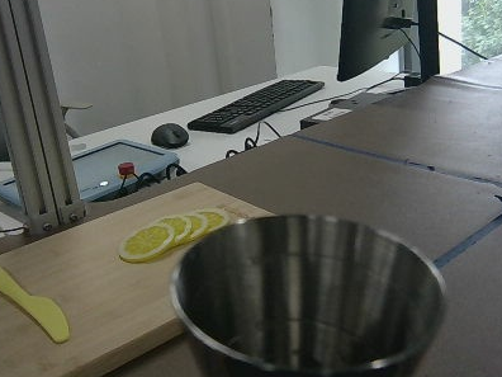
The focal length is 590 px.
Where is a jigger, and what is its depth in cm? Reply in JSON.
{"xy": [311, 314], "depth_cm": 16.1}
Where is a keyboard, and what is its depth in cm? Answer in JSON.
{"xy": [235, 117], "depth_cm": 141.4}
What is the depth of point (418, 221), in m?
0.621
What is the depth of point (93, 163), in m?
1.153
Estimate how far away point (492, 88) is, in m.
1.091
